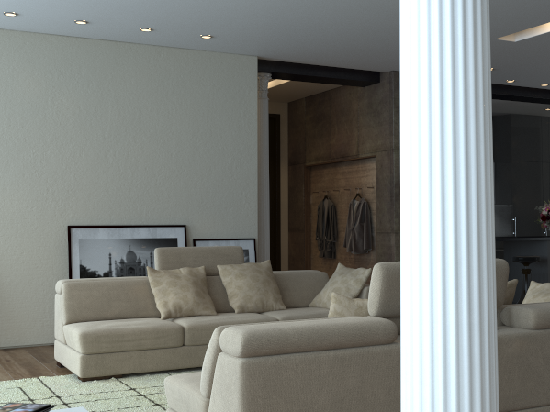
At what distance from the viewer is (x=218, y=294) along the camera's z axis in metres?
7.01

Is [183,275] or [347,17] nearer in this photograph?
[183,275]

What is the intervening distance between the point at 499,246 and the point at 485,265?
12323 mm

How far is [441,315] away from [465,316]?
0.14ft

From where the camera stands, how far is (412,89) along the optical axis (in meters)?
1.46

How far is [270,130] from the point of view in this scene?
40.6ft

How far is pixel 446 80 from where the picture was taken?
4.66ft

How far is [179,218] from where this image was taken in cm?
860

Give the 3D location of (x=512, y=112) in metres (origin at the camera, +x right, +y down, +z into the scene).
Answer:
(3.98, -1.57, 13.34)

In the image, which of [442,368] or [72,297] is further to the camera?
[72,297]

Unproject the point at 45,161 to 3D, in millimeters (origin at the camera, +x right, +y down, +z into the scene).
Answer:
(-2191, -436, 8055)

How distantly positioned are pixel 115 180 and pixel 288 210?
4.42m

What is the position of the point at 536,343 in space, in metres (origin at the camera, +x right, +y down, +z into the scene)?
(1.29, 0.68, 3.95)

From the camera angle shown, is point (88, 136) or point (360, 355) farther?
point (88, 136)

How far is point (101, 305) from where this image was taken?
6583 mm

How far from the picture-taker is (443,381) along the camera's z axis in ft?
4.60

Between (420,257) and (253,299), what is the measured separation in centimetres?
557

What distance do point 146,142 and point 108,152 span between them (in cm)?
40

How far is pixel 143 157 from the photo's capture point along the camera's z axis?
846 cm

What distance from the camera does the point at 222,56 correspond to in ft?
29.0

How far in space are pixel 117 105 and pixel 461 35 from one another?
7.24 meters

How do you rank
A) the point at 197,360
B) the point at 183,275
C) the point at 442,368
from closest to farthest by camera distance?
1. the point at 442,368
2. the point at 197,360
3. the point at 183,275

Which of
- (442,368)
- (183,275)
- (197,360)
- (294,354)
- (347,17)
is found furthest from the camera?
(347,17)
